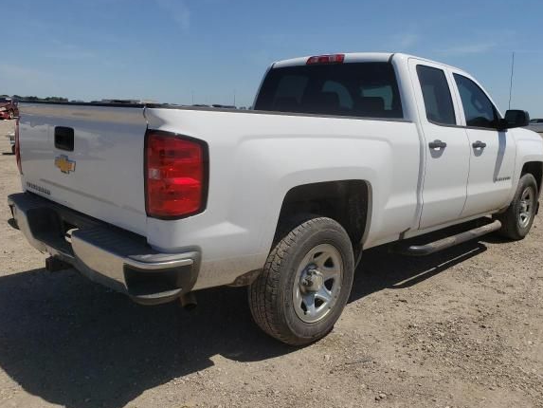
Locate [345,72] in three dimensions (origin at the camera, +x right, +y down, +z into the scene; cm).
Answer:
(66, -118, 438)

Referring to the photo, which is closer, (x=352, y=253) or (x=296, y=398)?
(x=296, y=398)

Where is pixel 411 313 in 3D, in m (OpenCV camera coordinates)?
(1.11, 0.86, 3.85)

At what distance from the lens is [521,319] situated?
377cm

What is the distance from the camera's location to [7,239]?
5479mm

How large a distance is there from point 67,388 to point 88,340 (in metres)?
0.59

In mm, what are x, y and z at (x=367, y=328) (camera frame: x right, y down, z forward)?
(699, 909, 3573)

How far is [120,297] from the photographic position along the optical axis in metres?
4.04

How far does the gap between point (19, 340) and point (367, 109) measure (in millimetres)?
3171

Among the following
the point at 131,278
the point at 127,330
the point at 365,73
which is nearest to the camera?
the point at 131,278

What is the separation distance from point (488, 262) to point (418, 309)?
1.74m

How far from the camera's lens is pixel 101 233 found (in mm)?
2722

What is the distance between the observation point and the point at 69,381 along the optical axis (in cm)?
283

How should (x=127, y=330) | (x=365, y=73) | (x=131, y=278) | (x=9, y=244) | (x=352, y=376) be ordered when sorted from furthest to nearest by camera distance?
(x=9, y=244)
(x=365, y=73)
(x=127, y=330)
(x=352, y=376)
(x=131, y=278)

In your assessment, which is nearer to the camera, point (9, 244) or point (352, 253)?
point (352, 253)

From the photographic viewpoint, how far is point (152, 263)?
2360mm

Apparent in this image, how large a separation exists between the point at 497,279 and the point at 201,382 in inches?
125

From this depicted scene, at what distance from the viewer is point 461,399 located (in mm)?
2708

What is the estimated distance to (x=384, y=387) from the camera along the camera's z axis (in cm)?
282

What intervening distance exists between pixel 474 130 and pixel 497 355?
226cm

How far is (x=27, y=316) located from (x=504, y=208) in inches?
196

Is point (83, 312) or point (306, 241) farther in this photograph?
point (83, 312)

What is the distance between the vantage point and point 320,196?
336cm
